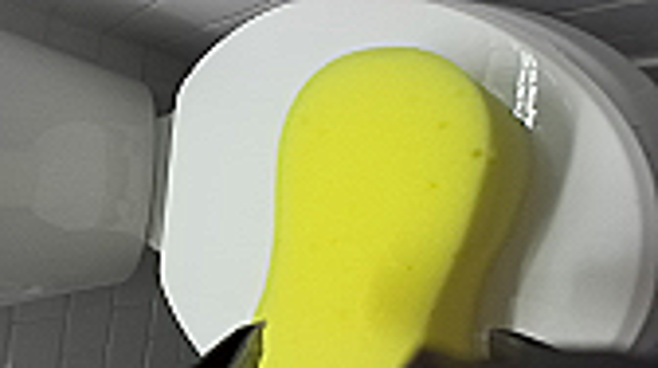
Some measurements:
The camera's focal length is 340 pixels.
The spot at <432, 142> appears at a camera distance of 13 cm.
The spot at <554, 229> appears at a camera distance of 15 cm.
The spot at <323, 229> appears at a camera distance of 17 cm.
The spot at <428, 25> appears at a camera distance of 20 cm.
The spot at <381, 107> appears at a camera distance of 15 cm.
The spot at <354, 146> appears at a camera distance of 16 cm.
